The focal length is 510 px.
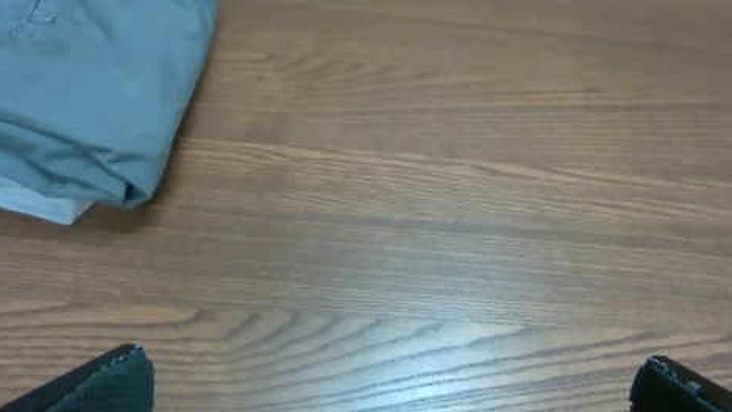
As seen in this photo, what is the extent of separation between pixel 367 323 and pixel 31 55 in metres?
0.31

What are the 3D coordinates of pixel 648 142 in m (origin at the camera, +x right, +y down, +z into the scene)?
(0.303, -0.068, 0.522)

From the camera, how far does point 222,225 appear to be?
425mm

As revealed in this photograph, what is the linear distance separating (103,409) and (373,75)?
1.598 feet

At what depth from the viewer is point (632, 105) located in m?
0.55

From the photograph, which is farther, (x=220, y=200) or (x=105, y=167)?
(x=220, y=200)

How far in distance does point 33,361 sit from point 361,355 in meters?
0.22

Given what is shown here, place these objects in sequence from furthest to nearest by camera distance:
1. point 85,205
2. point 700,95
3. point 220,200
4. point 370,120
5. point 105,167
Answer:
point 700,95
point 370,120
point 220,200
point 85,205
point 105,167

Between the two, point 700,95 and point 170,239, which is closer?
point 170,239

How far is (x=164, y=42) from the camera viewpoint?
419mm

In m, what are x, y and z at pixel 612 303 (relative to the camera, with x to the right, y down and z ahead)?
(0.209, 0.083, 0.417)

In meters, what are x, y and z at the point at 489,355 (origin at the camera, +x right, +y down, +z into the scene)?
(0.095, 0.114, 0.386)

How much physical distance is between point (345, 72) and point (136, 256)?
271 millimetres

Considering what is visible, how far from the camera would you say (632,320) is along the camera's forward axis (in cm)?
41.1

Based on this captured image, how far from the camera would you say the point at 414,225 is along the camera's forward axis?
0.44 metres

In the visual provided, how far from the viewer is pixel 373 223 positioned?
17.28 inches

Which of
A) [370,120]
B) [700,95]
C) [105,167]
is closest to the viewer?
[105,167]

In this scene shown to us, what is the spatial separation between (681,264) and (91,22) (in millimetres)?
539

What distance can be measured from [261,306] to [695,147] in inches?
18.78

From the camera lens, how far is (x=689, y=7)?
669 millimetres

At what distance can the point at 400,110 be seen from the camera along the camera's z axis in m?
0.51

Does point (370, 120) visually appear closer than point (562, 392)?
No

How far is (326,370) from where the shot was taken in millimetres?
370
